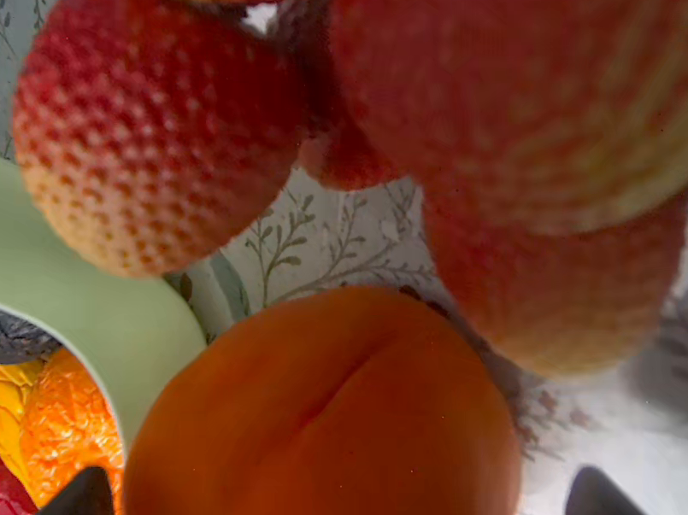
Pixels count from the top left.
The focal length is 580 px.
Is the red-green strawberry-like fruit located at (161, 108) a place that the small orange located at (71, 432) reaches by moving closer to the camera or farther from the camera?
closer
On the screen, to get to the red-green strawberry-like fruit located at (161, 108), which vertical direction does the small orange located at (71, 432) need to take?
up
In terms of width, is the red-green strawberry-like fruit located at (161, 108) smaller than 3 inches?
yes
